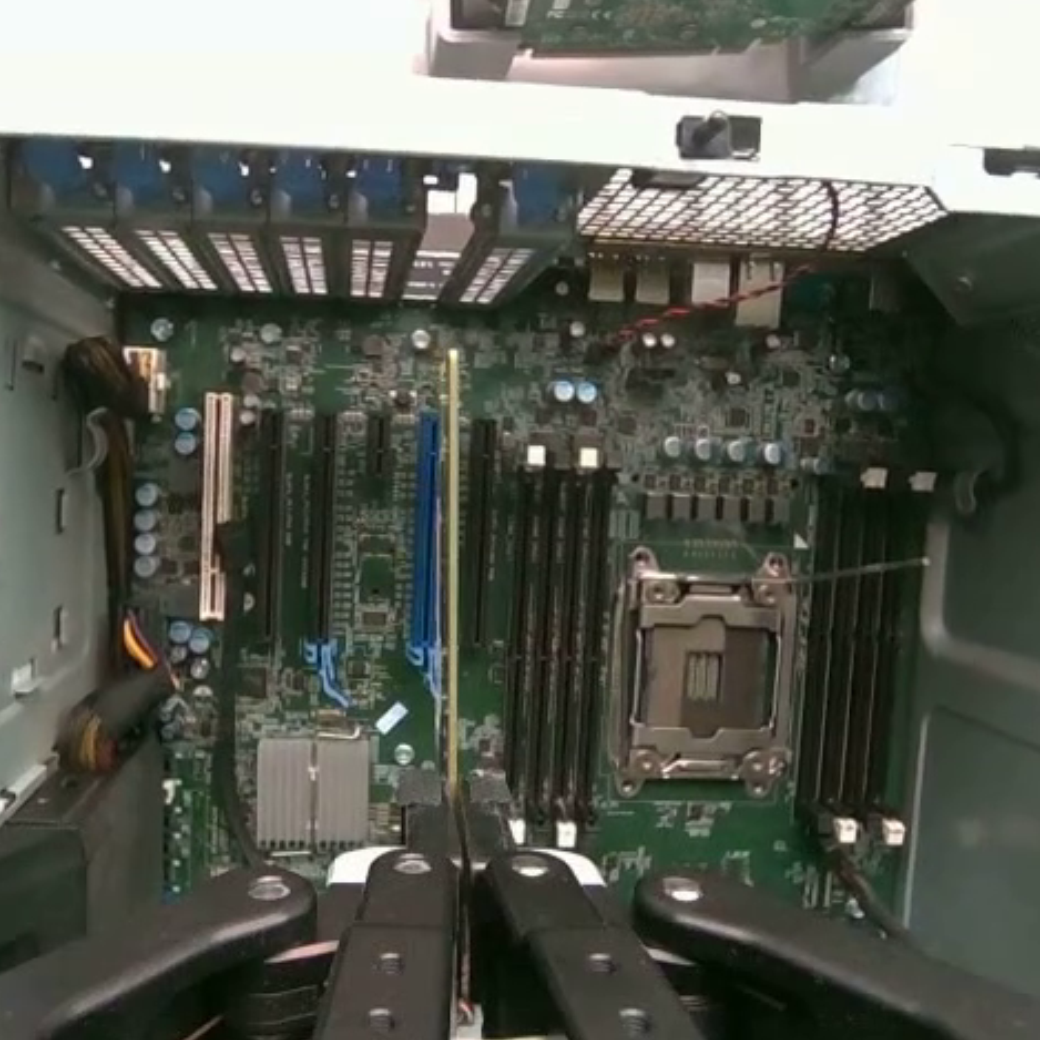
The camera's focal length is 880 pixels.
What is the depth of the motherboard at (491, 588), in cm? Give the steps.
Physical size ≈ 31.7 cm
Opposite edges: (134, 586), (912, 592)
Apparent size = √((912 - 134)² + (592 - 586)²) = 778 px
Distance from the camera = focal length · physical size / apparent size = 880 · 31.7 / 778 = 35.9 cm
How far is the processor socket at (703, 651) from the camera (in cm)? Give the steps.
Physical size ≈ 8.3 cm
Opposite edges: (701, 776), (705, 574)
Apparent size = √((705 - 701)² + (776 - 574)²) = 202 px
Distance from the camera = focal length · physical size / apparent size = 880 · 8.3 / 202 = 36.2 cm
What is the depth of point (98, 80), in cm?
18.5
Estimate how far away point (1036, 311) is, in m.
0.27
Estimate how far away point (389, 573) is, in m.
0.35
